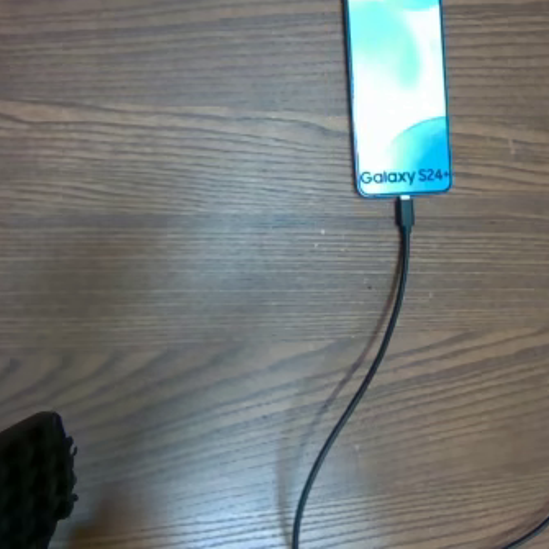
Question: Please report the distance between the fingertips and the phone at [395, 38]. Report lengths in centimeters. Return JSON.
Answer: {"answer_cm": 35.4}

